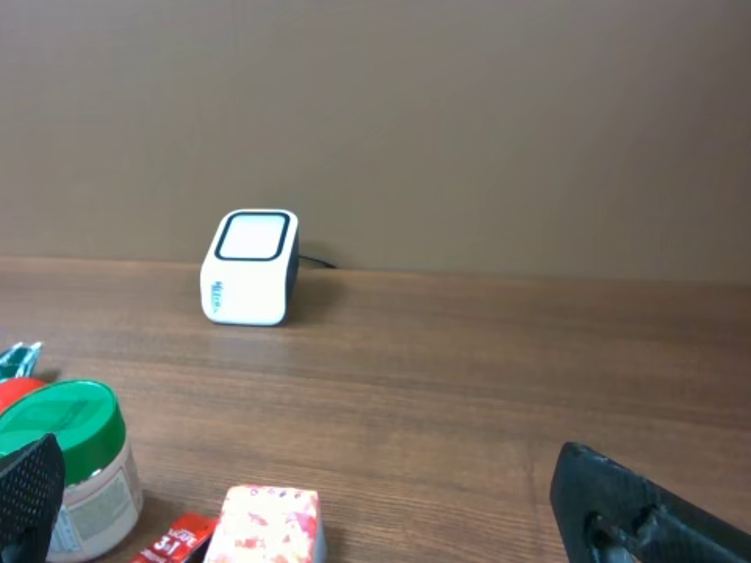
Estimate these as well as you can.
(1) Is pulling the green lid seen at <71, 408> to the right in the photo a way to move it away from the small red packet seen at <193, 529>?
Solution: No.
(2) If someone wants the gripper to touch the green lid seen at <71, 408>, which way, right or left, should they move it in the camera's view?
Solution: Left.
